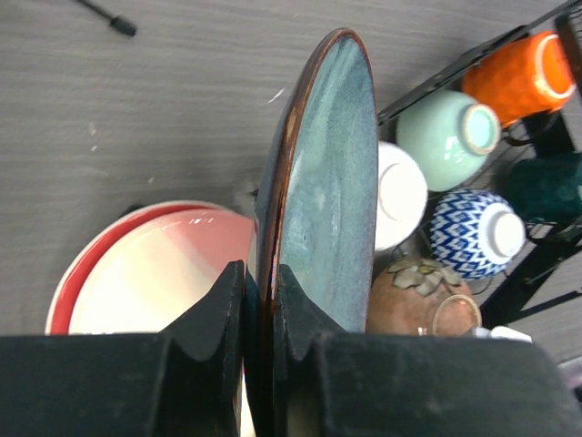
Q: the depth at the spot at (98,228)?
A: Looks like 33.5 centimeters.
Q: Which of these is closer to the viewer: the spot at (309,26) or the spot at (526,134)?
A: Should be the spot at (309,26).
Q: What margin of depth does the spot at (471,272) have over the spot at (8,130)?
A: My estimate is 15.9 centimeters.
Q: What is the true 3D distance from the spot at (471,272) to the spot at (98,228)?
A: About 40.1 centimeters, straight-line.
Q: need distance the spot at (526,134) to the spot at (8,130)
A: Estimated: 62.2 centimeters.
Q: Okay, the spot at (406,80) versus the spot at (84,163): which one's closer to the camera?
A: It's the spot at (84,163).
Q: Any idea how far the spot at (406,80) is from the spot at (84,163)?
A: Somewhere around 38.8 centimeters.
